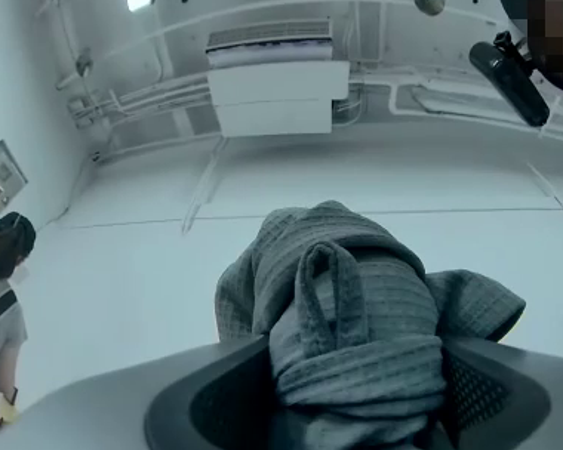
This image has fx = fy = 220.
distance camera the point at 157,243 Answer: About 55.6 in
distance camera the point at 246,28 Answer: About 51.8 in
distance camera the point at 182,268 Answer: About 48.4 in
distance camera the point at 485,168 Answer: About 52.0 in
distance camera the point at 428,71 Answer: About 52.6 in
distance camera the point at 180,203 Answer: About 65.1 in
